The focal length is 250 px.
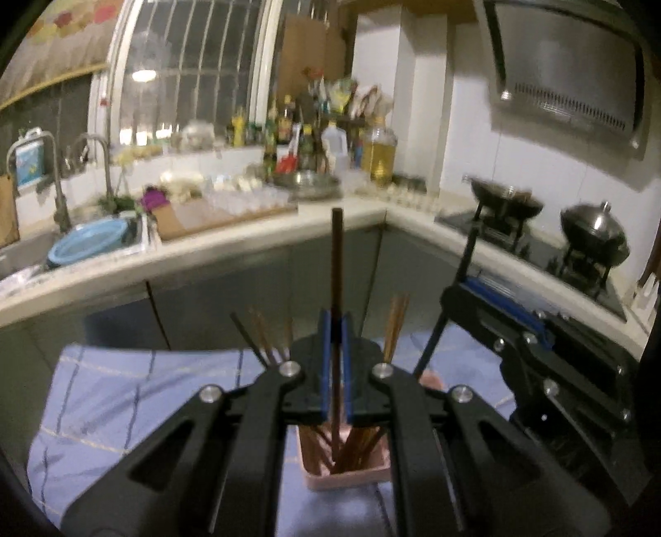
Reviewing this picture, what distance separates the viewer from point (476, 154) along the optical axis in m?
1.019

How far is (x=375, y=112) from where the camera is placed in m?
1.056

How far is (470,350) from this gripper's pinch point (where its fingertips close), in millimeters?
447

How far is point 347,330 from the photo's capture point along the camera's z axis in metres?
0.105

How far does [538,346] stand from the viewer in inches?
2.79

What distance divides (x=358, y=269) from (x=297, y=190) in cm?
35.3

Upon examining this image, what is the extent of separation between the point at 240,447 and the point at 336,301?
75 mm

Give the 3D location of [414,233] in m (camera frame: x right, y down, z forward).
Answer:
(0.261, -0.091, 0.803)

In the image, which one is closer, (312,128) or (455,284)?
(455,284)

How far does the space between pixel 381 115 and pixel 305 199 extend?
618 millimetres

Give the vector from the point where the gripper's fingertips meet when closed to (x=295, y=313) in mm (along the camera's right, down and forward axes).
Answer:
(-124, 128, 648)

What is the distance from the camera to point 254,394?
0.217ft

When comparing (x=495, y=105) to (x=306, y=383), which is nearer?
(x=306, y=383)

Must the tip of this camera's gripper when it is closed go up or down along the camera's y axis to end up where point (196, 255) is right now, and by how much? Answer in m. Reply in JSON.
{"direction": "up", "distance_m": 0.047}

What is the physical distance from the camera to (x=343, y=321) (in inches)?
4.43

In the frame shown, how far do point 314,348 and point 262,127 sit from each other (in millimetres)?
1163

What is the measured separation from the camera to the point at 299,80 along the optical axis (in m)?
1.008

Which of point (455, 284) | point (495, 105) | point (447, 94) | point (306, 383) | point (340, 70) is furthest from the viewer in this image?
point (340, 70)

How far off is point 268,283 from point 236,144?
2.230ft

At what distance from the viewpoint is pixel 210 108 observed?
970mm

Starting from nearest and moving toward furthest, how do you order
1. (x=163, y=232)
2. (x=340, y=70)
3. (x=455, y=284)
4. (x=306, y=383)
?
(x=306, y=383), (x=455, y=284), (x=163, y=232), (x=340, y=70)

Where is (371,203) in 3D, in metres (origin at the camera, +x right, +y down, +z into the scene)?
(0.132, -0.209, 0.909)

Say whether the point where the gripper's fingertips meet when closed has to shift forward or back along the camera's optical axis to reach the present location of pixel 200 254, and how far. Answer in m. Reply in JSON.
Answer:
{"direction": "forward", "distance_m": 0.367}

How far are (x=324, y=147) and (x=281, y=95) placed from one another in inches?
14.65

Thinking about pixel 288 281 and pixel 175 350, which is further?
pixel 288 281

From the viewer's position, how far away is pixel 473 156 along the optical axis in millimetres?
1035

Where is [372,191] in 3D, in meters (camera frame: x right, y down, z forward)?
(0.148, -0.272, 0.964)
